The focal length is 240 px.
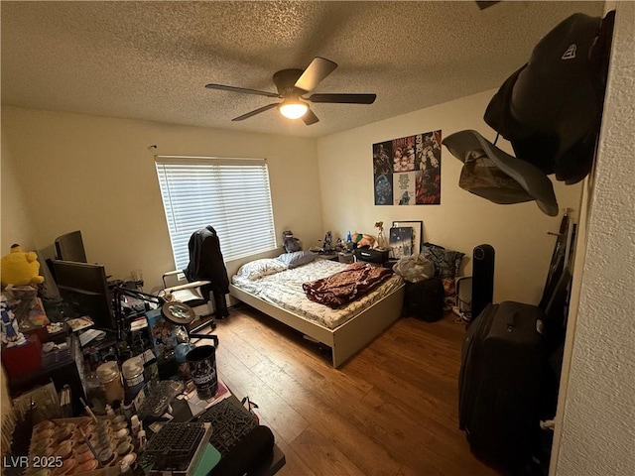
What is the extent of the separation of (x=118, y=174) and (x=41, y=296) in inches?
64.5

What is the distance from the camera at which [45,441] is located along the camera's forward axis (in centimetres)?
73

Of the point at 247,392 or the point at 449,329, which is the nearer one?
the point at 247,392

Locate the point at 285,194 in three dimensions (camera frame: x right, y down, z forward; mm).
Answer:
(-507, -678, 3836)

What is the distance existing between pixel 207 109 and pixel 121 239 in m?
1.62

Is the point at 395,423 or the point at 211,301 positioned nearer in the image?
the point at 395,423

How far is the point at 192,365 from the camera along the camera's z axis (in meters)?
1.01

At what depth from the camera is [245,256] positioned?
3.51m

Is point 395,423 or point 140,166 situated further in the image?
point 140,166

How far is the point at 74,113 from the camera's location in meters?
2.25

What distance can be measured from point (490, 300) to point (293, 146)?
3.27 metres

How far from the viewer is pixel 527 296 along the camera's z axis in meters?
2.57

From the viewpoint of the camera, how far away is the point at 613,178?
428 mm

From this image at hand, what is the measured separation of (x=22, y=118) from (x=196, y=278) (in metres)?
1.94

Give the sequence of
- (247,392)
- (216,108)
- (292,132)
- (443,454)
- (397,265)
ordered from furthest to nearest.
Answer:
(292,132) > (397,265) > (216,108) > (247,392) > (443,454)

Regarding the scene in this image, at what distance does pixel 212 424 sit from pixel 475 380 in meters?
1.31

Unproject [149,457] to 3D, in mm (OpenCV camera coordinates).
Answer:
(-491, 642, 713)

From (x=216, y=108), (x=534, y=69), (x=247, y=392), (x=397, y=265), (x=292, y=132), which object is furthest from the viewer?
(x=292, y=132)

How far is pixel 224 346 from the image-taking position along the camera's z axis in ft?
8.33

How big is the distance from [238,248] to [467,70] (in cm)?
315

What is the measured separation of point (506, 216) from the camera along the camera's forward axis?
2.53m

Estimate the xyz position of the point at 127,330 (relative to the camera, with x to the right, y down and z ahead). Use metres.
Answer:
(-1.14, 0.56, 1.46)

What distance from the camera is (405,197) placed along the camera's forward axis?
3.28 meters
